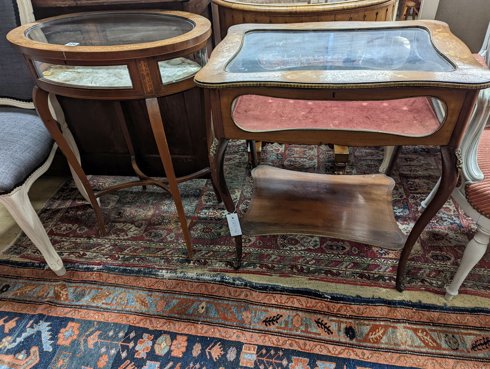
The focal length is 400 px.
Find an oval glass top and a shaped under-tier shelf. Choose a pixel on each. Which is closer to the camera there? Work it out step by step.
Oval glass top: pixel (110, 30), depth: about 119.3 cm
Shaped under-tier shelf: pixel (323, 206), depth: about 134.0 cm
Depths: 119.3 < 134.0
Answer: oval glass top
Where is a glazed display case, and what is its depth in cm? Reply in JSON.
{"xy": [116, 77], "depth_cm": 109.6}
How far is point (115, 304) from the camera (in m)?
1.237
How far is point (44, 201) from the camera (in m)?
1.655
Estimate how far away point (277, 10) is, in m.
1.510
